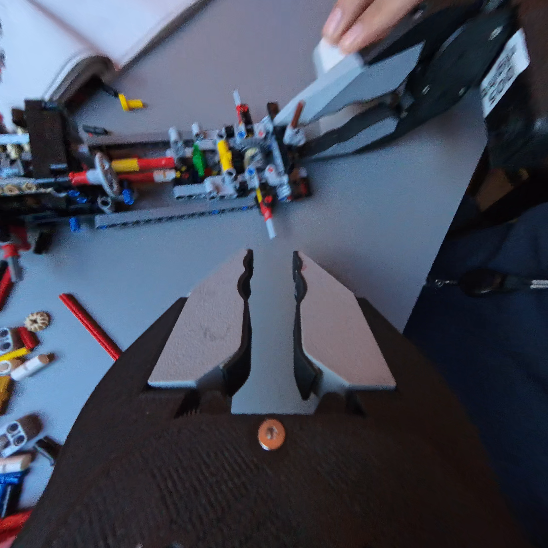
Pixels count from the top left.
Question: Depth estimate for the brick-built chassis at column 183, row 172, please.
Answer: 178 millimetres

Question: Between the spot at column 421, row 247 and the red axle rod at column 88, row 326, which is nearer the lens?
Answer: the red axle rod at column 88, row 326

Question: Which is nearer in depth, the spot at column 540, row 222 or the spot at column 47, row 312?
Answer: the spot at column 47, row 312

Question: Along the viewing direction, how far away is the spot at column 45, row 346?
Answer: 154 millimetres

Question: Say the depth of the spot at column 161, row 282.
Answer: 175 millimetres

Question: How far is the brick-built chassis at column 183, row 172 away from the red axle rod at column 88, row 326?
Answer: 129 millimetres

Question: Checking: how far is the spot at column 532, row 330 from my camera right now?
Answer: 182 millimetres

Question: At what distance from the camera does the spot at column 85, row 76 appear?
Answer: 182 millimetres

